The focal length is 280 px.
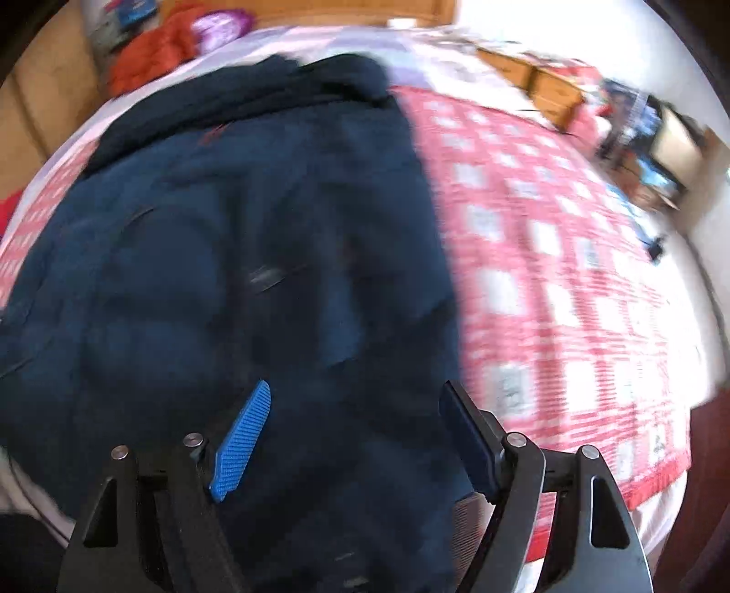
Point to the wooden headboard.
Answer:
[342, 9]

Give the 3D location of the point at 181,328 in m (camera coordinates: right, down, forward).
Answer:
(-0.111, 0.012, 0.152)

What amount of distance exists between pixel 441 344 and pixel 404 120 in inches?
10.35

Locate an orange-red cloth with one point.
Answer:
(151, 49)

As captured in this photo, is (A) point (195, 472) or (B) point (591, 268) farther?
(B) point (591, 268)

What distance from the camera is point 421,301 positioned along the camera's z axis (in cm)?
15.4

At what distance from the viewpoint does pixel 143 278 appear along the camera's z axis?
0.17 meters

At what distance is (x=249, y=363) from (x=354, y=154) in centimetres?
19.4

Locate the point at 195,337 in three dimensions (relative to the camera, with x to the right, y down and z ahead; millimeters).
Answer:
(-99, 17, 150)

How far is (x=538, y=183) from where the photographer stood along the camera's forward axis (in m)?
0.29

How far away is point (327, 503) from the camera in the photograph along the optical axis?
105mm

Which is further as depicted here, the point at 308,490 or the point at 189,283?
the point at 189,283

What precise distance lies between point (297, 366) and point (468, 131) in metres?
0.41

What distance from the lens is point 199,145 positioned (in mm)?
272

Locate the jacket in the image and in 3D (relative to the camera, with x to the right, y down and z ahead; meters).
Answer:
(251, 251), at (-0.073, -0.039, 0.178)

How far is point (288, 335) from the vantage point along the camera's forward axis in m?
0.15

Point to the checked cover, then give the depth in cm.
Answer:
(570, 273), 22.0 cm

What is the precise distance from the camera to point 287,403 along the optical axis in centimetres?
13.1

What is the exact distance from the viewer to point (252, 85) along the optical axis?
273mm

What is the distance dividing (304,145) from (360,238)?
0.482ft

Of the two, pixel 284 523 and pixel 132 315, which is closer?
pixel 284 523
